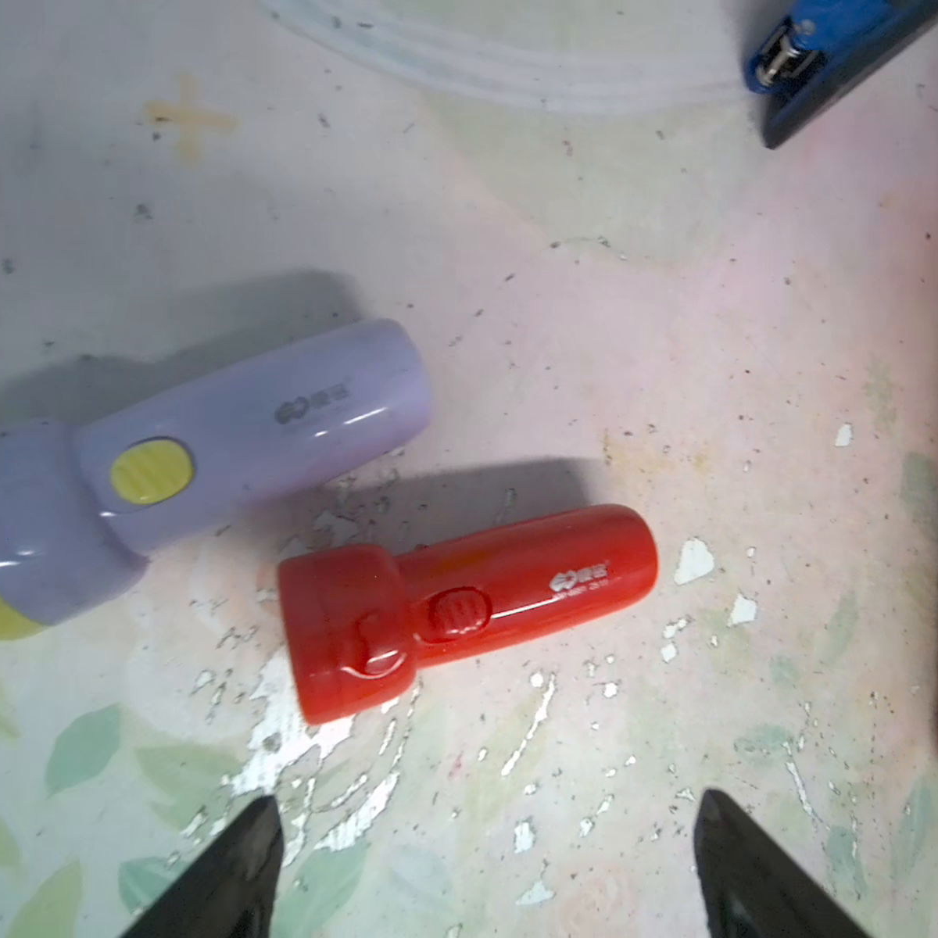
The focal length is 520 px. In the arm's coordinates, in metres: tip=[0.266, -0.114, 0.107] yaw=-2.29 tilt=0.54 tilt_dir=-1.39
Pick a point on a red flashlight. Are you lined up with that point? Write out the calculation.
Red flashlight: pixel (467, 604)
Going straight down, the gripper lands at: (417, 682)
Gap right in the image ≈ 0.015 m
Gap up in the image ≈ 0.020 m
Image right, in the arm's axes = (cos(yaw), sin(yaw)) = (cos(-2.29), sin(-2.29)) = (-0.659, -0.752)
Image up, in the arm's axes = (-sin(yaw), cos(yaw)) = (0.752, -0.659)
Move = gap right · image right + gap up · image up = 0.015 · (-0.659, -0.752) + 0.020 · (0.752, -0.659) = (0.005, -0.024) m
Target = tip + move = (0.266, -0.114) + (0.005, -0.024) = (0.271, -0.138) m
Distance to move = √(0.005² + (-0.024)²) = 0.025 m
Lined up (within 0.02 m)? 0.025 ≥ 0.02, so no
